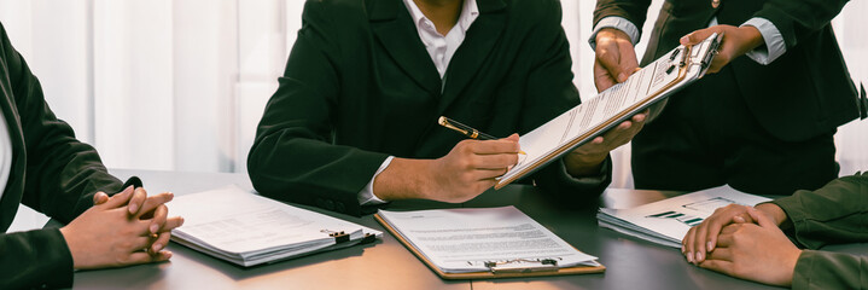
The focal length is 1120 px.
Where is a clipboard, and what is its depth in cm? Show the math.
Position in the image: (497, 266)
Edges: (374, 218), (604, 271)
Apparent size = sqrt((604 - 374)**2 + (271 - 218)**2) = 236 px
True size ~ 31.0 cm
Distance = focal length * true size / apparent size = 1120 * 31.0 / 236 = 147.1 cm
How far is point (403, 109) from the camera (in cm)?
211.3
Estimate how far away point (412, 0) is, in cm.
212.4
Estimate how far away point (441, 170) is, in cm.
174.4
